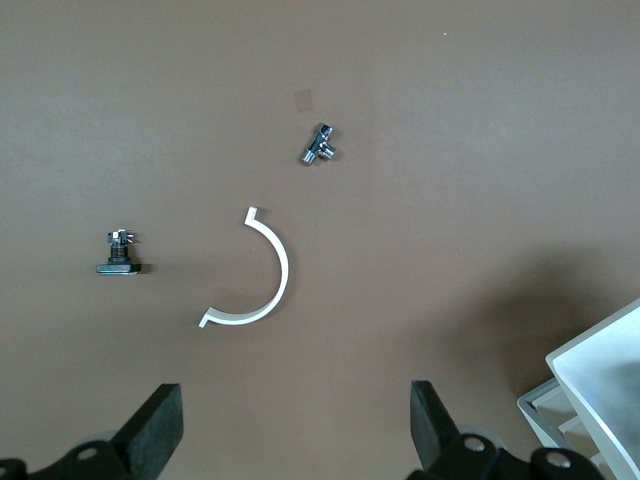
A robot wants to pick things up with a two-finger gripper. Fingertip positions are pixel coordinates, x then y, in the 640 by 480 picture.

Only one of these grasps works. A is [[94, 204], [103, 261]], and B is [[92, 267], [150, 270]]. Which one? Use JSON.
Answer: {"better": "B", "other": "finger_hits_object"}

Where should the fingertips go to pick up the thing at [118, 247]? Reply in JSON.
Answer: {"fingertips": [[115, 279], [122, 225]]}

